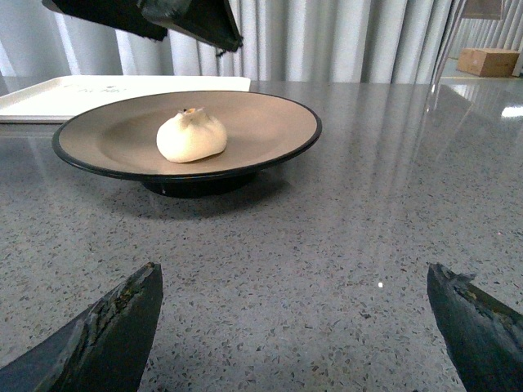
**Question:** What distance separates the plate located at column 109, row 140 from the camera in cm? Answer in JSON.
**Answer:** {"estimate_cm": 29.8}

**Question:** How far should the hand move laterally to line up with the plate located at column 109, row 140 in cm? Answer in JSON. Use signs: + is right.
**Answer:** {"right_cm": -14.8}

